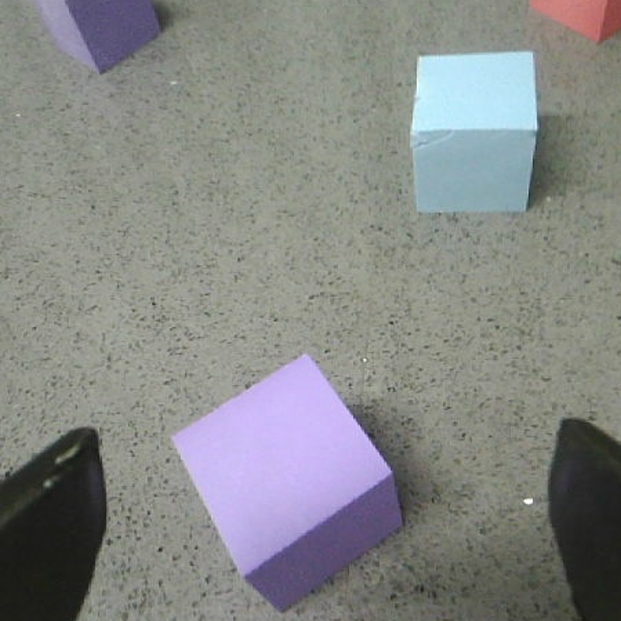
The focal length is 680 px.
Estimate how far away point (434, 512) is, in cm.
28.6
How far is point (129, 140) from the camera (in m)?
0.46
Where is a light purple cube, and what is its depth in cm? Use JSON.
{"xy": [287, 478], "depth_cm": 24.2}
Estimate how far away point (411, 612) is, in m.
0.27
